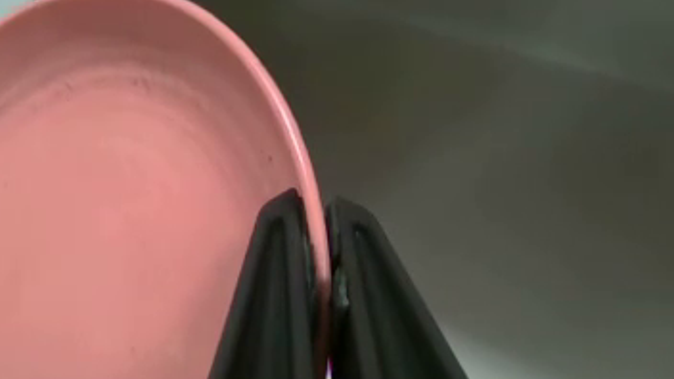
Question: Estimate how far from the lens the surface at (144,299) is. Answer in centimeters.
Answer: I'd estimate 15.0 cm.

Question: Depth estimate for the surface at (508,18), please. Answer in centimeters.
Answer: Estimated at 64.1 cm.

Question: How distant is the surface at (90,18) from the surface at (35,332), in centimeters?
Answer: I'd say 8.5 cm.

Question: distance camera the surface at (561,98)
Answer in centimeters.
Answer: About 62.0 cm from the camera.

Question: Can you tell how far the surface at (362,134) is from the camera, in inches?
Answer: I'd estimate 22.5 in.

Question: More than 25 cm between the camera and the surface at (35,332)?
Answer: No

